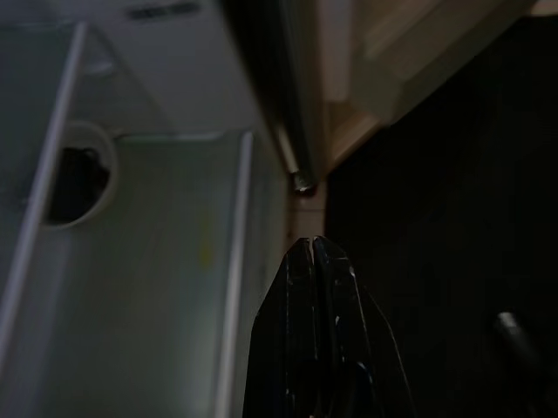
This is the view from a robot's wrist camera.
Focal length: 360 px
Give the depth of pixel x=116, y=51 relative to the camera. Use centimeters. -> About 34.3 cm from the camera.
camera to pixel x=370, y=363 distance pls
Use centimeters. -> Roughly 6.5 cm.
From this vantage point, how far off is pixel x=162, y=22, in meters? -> Depth: 0.307 m.
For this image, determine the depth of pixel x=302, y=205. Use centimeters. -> About 74.0 cm.
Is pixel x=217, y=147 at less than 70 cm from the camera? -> Yes
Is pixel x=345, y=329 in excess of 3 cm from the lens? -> Yes
